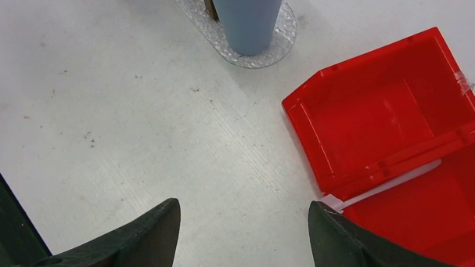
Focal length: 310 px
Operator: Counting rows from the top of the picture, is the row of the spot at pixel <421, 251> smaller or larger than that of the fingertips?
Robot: Larger.
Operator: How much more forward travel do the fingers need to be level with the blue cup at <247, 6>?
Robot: ~22.6 centimeters.
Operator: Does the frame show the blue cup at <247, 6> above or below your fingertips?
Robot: Above.
